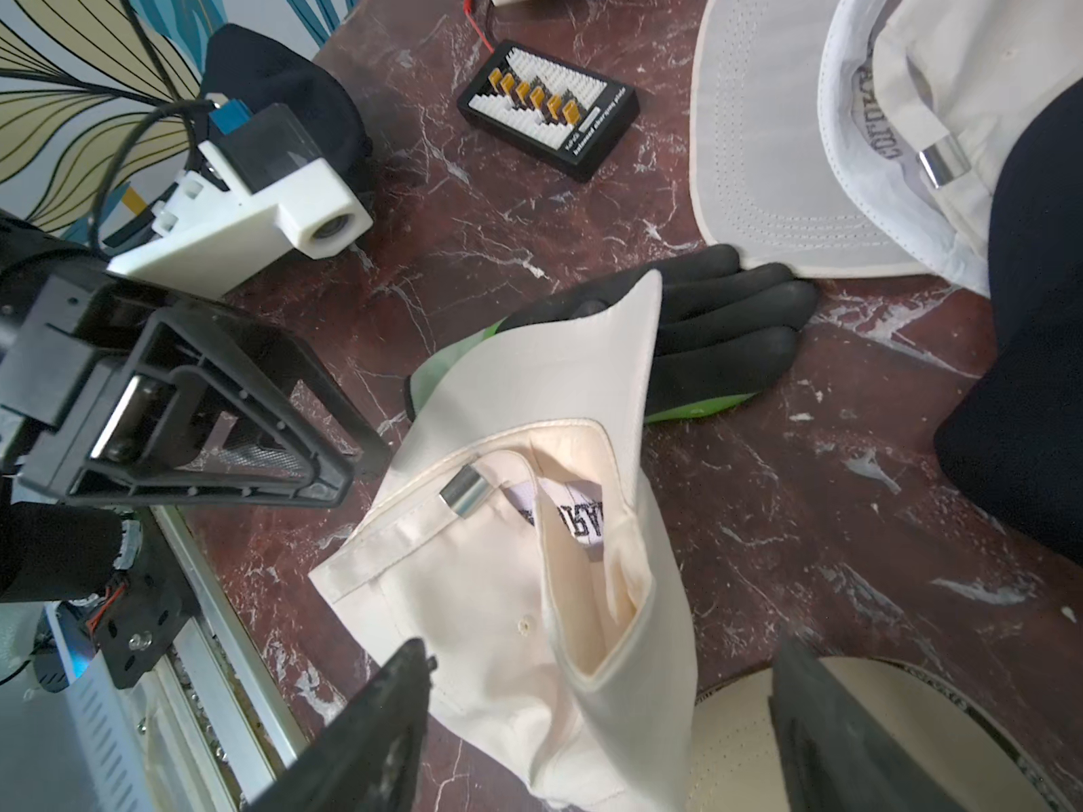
(1) After a vertical flip (top swapped with bottom), which half of the image would the glove be in, right or left?
Solution: Right
(2) For someone facing the lens head-on, which arm, left or right, would have to reach across their body to touch the glove?
Solution: Right
